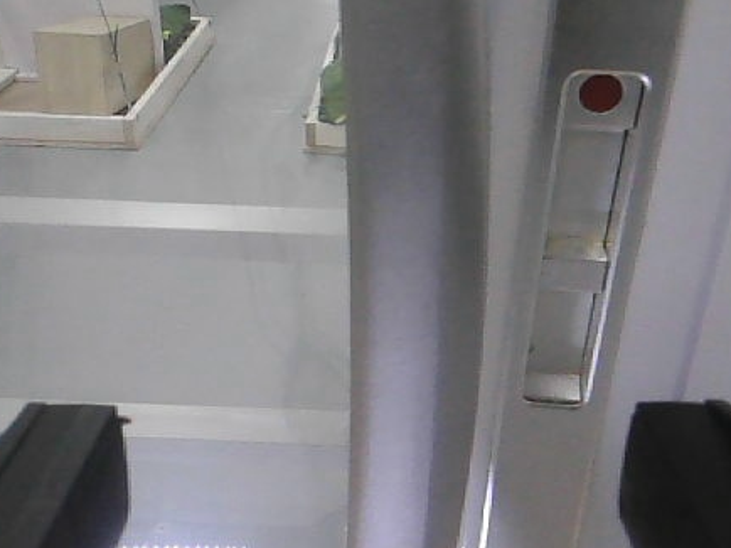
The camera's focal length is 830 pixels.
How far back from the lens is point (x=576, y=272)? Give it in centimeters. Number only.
20.2
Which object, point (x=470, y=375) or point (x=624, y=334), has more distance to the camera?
point (x=624, y=334)
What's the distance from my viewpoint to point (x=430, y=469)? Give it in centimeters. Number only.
15.9
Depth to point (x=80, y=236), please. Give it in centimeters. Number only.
25.3
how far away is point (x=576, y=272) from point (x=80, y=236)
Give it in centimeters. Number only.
14.6
